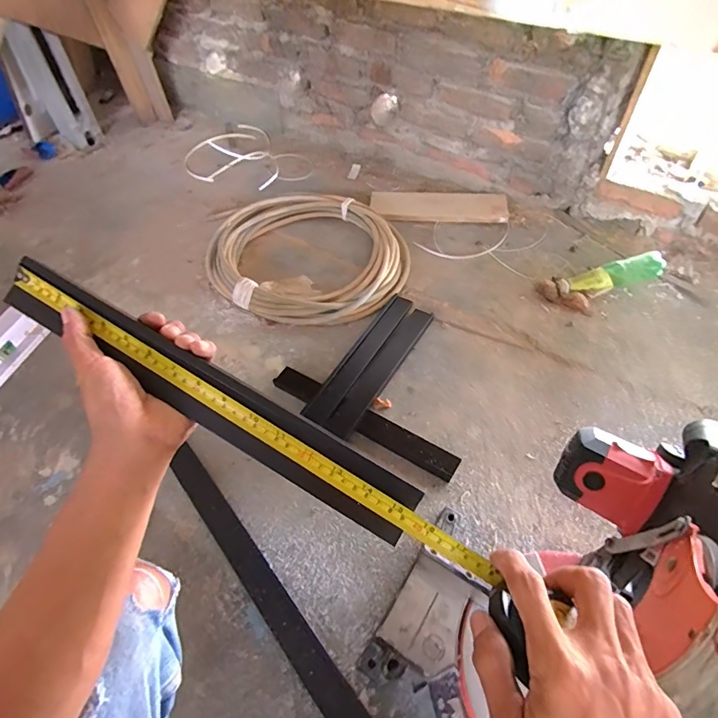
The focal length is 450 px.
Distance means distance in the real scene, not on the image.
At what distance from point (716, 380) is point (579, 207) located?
51.1cm

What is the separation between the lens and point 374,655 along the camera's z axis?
0.595 m

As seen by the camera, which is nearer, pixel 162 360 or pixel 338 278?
pixel 162 360

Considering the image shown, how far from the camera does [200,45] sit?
1294mm

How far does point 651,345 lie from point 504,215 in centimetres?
45.6

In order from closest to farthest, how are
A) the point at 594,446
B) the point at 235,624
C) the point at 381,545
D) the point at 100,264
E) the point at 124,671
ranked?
1. the point at 124,671
2. the point at 594,446
3. the point at 235,624
4. the point at 381,545
5. the point at 100,264

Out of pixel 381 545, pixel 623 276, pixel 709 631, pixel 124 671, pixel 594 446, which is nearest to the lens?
pixel 709 631

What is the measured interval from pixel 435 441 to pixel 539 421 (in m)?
0.195

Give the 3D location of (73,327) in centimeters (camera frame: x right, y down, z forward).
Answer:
(-23.0, -2.6, 36.2)

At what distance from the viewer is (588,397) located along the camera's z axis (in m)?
0.836

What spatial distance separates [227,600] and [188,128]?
133.7 cm

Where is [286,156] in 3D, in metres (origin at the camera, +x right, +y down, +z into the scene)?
(-0.210, -0.585, 1.294)

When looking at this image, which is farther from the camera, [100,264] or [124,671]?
[100,264]

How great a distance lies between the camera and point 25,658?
284 mm

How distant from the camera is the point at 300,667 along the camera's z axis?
23.48 inches

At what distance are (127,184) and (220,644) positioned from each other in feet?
3.889

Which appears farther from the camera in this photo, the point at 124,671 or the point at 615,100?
the point at 615,100

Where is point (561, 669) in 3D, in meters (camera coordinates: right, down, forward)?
(0.102, 0.157, 0.227)

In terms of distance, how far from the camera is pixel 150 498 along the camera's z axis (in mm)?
340

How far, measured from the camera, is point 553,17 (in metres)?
0.274

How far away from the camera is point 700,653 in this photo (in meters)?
0.295

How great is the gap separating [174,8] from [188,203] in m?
0.552

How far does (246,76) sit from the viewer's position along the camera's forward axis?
1333 millimetres
